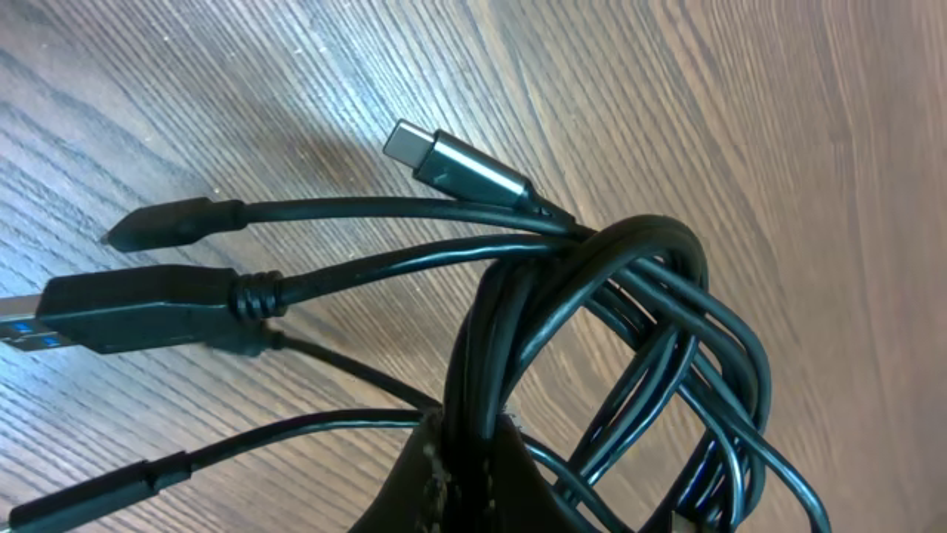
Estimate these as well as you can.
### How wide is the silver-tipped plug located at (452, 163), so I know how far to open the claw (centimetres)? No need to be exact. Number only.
1

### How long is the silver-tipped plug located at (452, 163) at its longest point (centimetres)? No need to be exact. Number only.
3

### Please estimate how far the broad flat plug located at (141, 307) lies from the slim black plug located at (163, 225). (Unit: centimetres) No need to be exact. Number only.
2

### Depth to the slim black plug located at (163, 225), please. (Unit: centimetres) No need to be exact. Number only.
11

